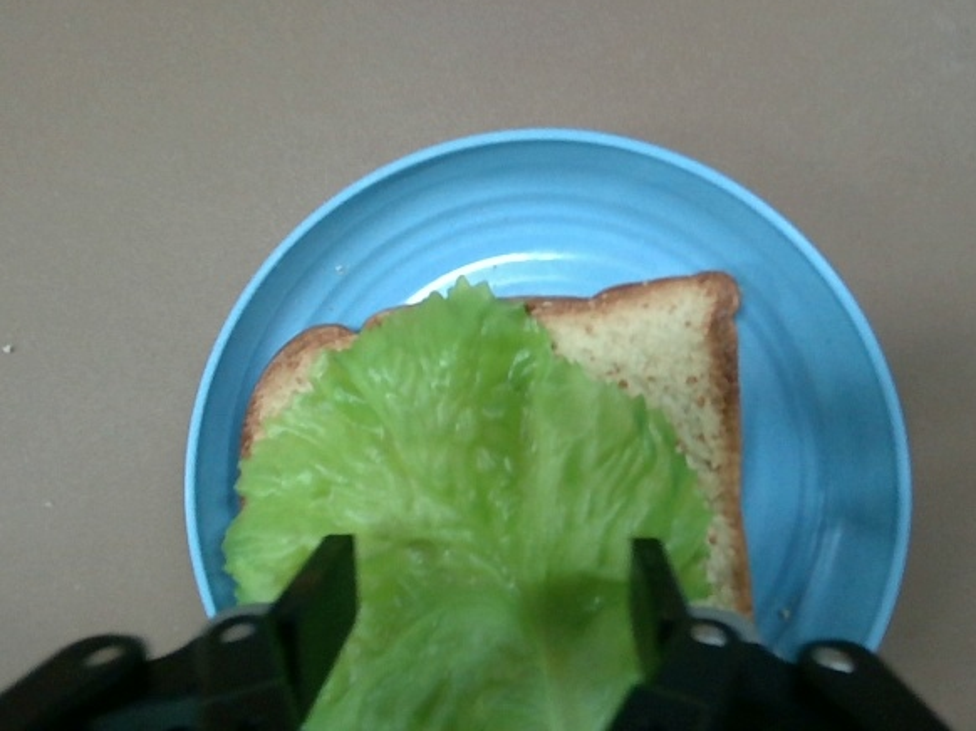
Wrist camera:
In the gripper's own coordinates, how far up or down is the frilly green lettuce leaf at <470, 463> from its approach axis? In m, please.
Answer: 0.025 m up
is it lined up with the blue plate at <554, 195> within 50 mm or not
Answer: nope
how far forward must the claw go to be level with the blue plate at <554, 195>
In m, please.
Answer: 0.040 m
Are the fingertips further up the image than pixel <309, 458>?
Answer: nope
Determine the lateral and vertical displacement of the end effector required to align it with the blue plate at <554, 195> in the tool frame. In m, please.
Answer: 0.015 m right, then 0.096 m up
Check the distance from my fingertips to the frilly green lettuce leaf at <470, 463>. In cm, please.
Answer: 2.7 cm
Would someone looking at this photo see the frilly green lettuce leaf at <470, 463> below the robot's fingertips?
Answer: nope
